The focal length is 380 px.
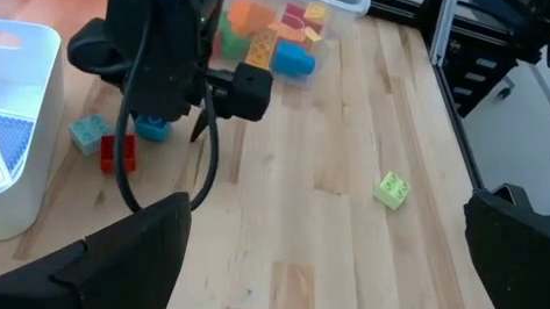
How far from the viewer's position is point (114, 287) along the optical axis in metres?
0.072

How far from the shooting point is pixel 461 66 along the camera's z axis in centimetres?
79.1

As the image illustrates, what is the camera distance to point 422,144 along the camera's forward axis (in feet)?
1.746

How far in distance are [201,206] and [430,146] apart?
338 mm

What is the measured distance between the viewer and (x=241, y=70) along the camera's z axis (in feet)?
1.256

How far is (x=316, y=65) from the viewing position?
56.0 cm

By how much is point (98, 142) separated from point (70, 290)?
0.358 meters

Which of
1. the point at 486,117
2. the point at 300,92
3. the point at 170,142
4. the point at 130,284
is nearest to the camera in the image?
the point at 130,284

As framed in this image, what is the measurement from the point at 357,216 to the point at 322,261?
0.074 meters

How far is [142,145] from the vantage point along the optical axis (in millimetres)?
414

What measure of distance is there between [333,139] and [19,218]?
0.343 m

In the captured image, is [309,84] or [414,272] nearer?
[414,272]

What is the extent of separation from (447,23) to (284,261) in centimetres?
55.0

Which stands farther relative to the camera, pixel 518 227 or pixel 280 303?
pixel 280 303

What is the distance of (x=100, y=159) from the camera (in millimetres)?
390

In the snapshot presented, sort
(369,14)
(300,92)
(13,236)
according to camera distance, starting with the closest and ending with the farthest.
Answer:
(13,236), (300,92), (369,14)

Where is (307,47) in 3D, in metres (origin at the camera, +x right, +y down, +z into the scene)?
(0.044, -0.145, 0.499)

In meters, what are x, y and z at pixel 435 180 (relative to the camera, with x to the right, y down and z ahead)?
(0.215, 0.035, 0.495)

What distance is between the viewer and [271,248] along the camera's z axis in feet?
1.251

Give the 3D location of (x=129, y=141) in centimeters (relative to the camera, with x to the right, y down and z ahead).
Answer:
(-14.8, -1.4, 38.9)

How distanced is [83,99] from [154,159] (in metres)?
0.114

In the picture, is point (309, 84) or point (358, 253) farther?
point (309, 84)

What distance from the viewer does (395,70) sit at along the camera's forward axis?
63.0 centimetres
